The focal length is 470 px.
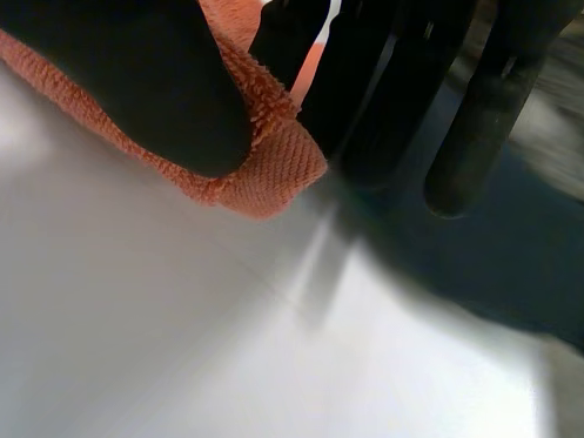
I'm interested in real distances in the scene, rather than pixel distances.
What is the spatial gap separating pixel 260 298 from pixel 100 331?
0.057 metres

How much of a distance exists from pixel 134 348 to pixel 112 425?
0.067 feet

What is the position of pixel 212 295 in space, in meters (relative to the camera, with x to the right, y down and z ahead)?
(-0.027, 0.025, 0.157)

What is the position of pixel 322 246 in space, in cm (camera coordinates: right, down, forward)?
(1.4, 1.2, 20.3)

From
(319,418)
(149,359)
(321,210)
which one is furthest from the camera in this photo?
(321,210)

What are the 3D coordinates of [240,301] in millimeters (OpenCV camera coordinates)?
(-18, 28, 163)

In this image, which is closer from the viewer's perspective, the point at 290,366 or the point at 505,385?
the point at 290,366

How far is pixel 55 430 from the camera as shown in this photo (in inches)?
4.40

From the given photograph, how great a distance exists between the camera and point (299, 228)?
0.655 ft

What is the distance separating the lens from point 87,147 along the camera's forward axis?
0.154 m

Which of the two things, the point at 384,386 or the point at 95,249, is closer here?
the point at 95,249

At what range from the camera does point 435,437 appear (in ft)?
0.621

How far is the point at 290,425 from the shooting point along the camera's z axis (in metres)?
0.151

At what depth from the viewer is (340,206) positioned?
0.737 ft

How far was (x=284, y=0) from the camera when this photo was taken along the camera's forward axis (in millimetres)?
127

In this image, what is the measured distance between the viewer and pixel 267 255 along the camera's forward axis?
7.12 inches

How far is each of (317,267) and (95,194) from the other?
0.091 m

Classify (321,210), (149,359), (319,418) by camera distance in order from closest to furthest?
(149,359) < (319,418) < (321,210)

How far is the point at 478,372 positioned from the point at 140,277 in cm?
17.4

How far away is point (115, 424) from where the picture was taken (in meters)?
0.120

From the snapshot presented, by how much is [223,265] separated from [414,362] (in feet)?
0.323

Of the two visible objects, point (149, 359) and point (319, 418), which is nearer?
point (149, 359)
